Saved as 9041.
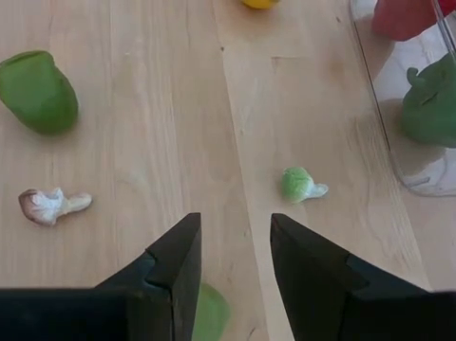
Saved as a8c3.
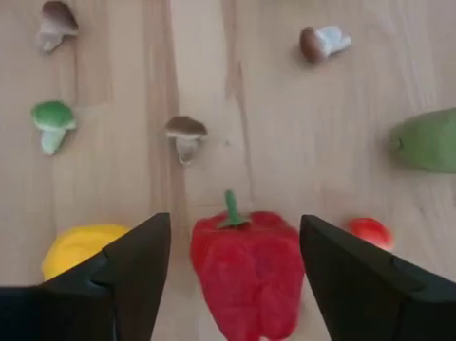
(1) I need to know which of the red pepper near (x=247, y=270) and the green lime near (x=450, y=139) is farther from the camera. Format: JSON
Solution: {"value": "green lime"}
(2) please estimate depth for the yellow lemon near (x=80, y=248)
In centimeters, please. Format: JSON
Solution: {"value_cm": 17.1}
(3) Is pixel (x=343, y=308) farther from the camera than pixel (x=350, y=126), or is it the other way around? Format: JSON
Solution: {"value": "pixel (x=350, y=126)"}
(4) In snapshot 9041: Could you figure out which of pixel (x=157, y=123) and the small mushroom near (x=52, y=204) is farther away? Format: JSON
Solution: {"value": "pixel (x=157, y=123)"}
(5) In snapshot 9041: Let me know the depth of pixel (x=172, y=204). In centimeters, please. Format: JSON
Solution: {"value_cm": 21.8}
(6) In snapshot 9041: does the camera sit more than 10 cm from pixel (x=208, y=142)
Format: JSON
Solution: {"value": true}
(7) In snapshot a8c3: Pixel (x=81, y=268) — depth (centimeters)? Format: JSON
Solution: {"value_cm": 6.4}
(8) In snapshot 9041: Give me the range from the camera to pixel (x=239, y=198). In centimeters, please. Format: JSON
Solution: {"value_cm": 23.4}
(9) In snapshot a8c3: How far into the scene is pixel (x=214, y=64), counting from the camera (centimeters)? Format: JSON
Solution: {"value_cm": 22.5}
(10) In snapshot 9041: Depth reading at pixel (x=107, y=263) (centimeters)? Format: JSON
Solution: {"value_cm": 19.5}
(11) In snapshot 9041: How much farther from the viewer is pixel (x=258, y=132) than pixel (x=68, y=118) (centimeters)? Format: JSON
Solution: {"value_cm": 5.6}
